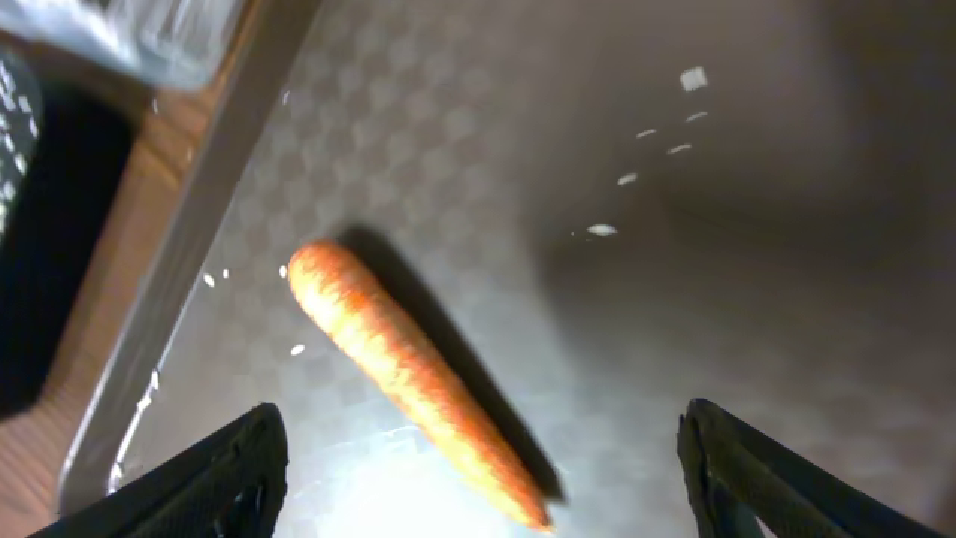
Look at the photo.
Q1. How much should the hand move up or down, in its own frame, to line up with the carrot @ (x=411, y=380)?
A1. down 30 mm

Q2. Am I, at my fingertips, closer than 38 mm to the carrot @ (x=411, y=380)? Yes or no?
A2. no

